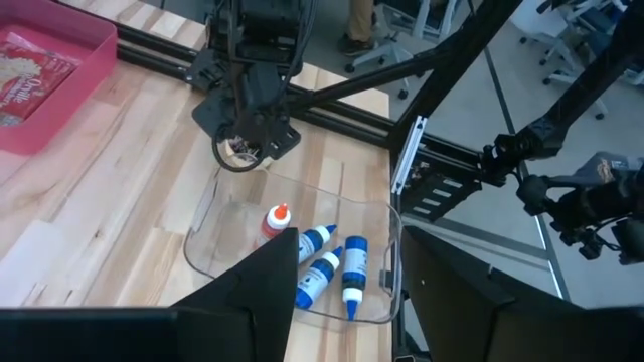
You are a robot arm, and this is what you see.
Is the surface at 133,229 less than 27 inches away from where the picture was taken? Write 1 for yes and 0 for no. 1
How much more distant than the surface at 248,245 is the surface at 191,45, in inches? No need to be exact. roughly 8 inches
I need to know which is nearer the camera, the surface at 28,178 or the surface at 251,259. the surface at 251,259
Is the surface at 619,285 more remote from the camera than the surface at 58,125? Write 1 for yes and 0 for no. 1
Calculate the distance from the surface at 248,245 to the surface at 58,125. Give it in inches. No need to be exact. roughly 13 inches
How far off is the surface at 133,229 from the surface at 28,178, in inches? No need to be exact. roughly 6 inches
